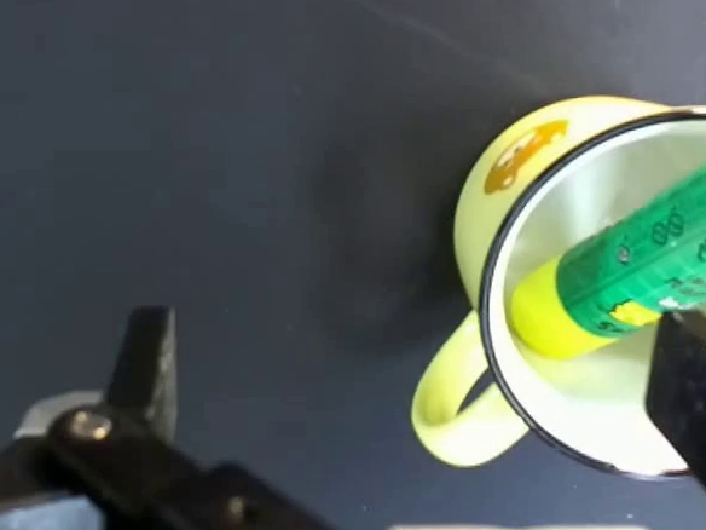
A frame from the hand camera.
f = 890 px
Question: Guess how far pixel (150,363) is from the lens.
Answer: Roughly 131 mm.

Question: What depth would a depth sensor at the camera report for pixel (304,44)?
Answer: Roughly 298 mm.

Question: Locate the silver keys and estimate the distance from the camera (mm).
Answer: Not in view.

Question: what is distance of the glue stick to the camera
Answer: Roughly 230 mm.

